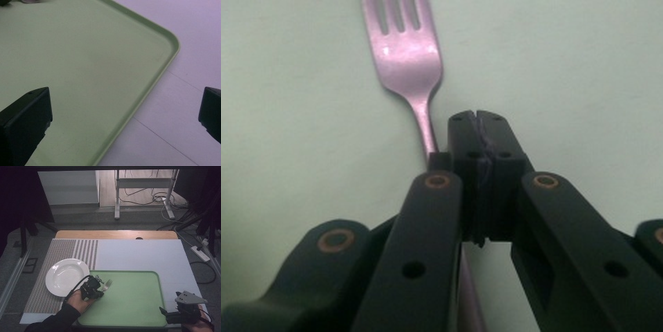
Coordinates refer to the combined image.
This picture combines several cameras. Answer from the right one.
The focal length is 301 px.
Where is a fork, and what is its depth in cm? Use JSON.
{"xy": [408, 55], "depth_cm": 10.6}
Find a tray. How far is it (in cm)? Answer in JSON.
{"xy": [609, 83], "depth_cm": 11.8}
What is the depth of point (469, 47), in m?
0.110
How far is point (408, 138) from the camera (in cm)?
10.6
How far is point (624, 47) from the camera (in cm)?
12.0
